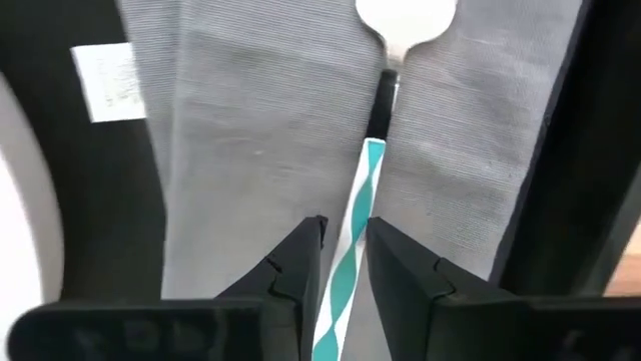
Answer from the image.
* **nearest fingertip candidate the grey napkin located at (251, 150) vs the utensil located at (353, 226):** The utensil.
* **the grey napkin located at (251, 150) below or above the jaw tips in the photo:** Above.
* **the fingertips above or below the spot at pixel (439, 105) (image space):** Below.
